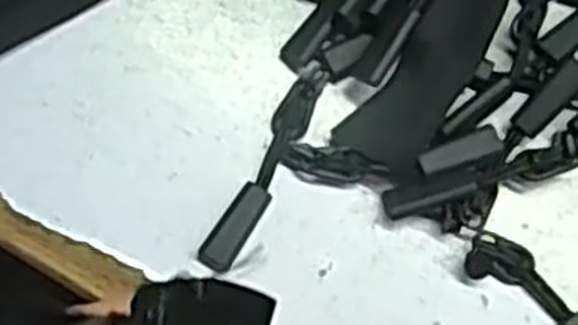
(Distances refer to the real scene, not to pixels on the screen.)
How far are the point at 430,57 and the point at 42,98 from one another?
0.11 meters

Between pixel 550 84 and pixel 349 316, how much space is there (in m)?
0.08

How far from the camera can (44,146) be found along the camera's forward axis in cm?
26.3

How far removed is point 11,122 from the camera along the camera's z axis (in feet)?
0.87

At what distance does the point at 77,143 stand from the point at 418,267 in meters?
0.10

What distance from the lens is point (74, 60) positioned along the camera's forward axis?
0.27 meters

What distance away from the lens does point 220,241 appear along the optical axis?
0.26m

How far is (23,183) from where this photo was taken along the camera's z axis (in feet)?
0.86

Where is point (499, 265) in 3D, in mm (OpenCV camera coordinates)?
(54, 27, 258)

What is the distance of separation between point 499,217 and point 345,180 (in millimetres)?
42

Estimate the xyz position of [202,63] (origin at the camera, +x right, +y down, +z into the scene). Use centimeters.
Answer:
(-2.4, -2.8, 27.1)

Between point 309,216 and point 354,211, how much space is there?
1.2cm

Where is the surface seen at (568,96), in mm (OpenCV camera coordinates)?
(75, -18, 266)

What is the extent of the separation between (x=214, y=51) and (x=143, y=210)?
0.05 m

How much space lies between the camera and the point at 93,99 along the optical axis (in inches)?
10.56

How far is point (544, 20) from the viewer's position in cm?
27.7

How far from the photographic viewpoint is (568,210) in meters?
0.27

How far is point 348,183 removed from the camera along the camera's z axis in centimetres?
26.6
